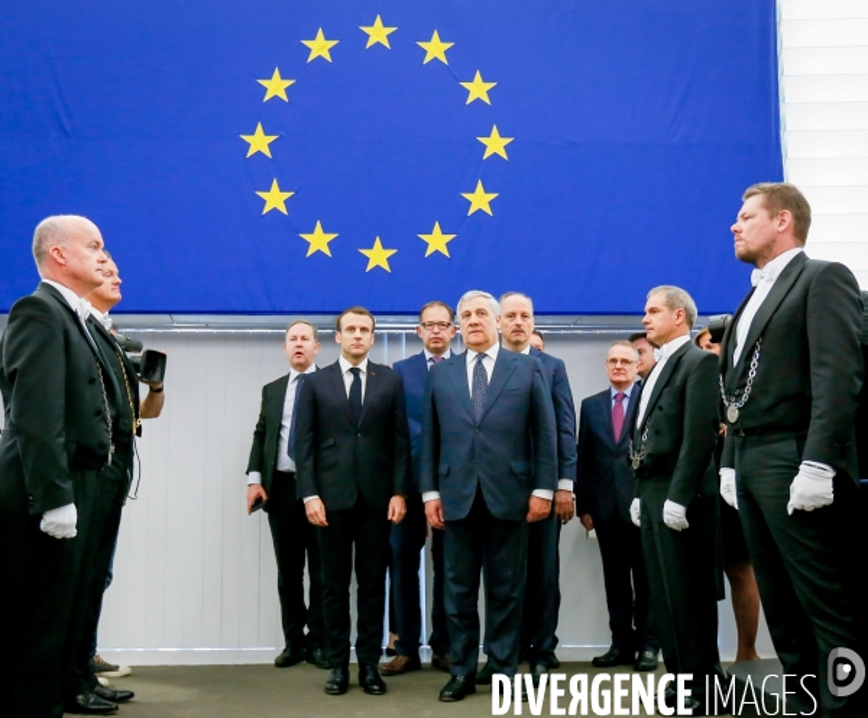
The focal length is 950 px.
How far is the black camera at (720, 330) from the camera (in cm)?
346.9
